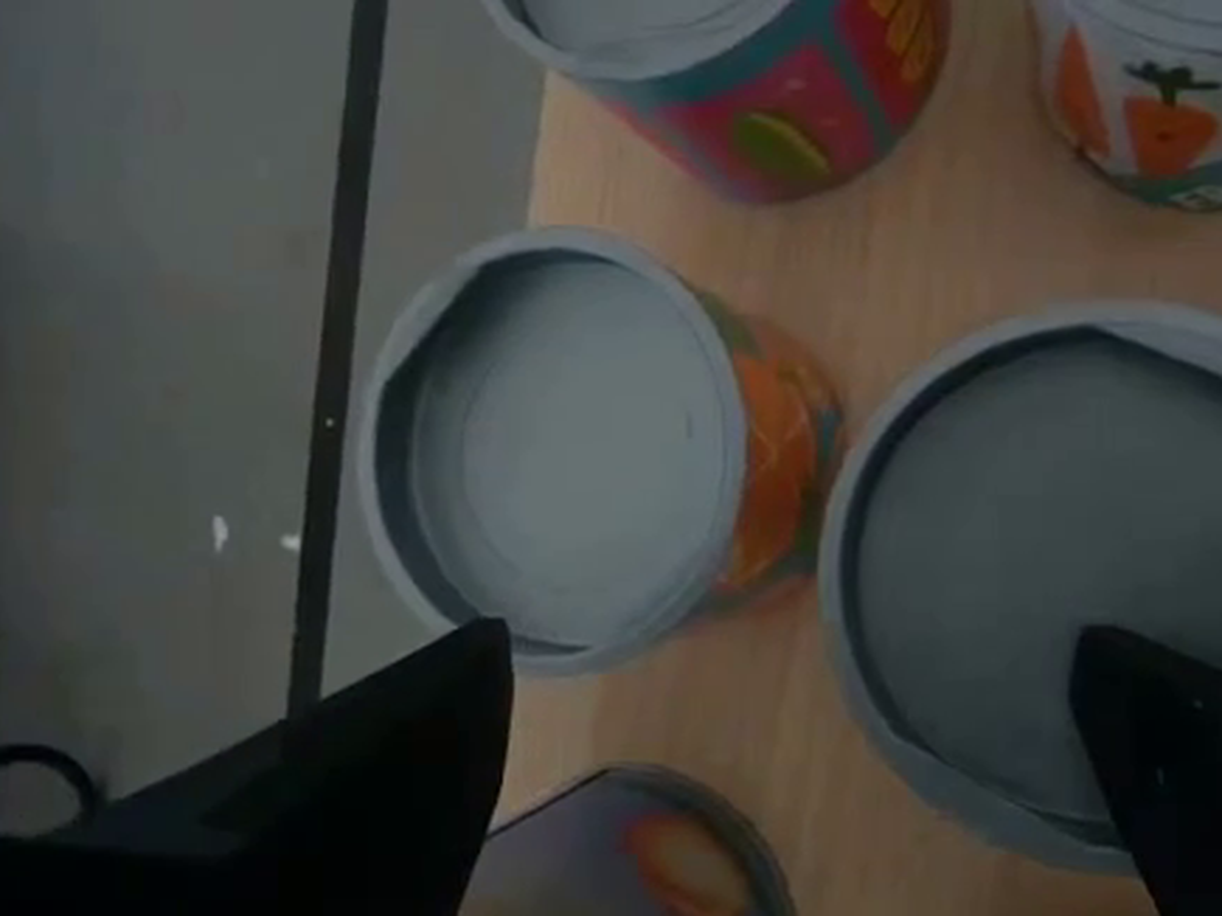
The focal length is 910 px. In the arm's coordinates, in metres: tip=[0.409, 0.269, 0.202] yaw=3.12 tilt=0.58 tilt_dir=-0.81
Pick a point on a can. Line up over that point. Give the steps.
Can: pixel (773, 88)
Spot straight below the gripper: (817, 674)
Offset right in the image ≈ -0.010 m
Offset up in the image ≈ 0.080 m
Image right, in the arm's axes = (cos(yaw), sin(yaw)) = (cos(3.12), sin(3.12)) = (-1.000, 0.022)
Image up, in the arm's axes = (-sin(yaw), cos(yaw)) = (-0.022, -1.000)
Move = offset right · image right + offset up · image up = -0.010 · (-1.000, 0.022) + 0.080 · (-0.022, -1.000) = (0.008, -0.080) m
Goal = tip + move = (0.409, 0.269) + (0.008, -0.080) = (0.417, 0.189) m
Distance to move = √(0.008² + (-0.080)²) = 0.080 m
Already lined up (within 0.02 m)? 0.080 ≥ 0.02, so no
